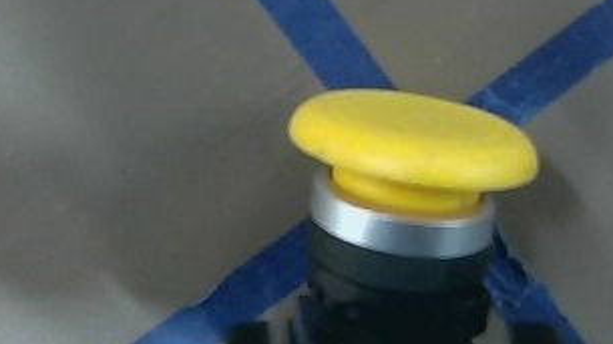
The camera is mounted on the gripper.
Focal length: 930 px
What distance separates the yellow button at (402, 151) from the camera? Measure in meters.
approximately 0.137 meters

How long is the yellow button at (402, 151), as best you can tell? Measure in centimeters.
approximately 3.8 centimeters

